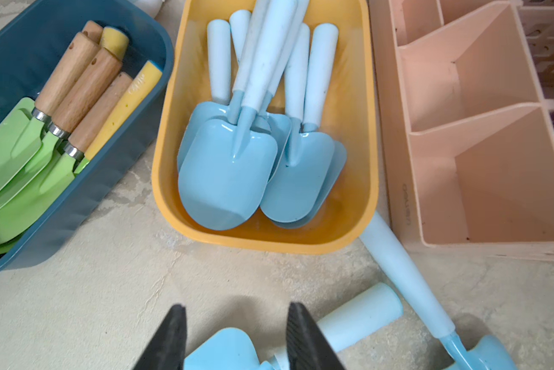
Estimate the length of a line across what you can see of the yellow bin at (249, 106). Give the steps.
Real span: about 16.6 cm
Edge pixels: (165, 101), (375, 114)
Span in pixels = sqrt((375 - 165)^2 + (114 - 101)^2) = 210 px
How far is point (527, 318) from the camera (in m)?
0.23
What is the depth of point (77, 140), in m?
0.27
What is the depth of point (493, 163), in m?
0.22
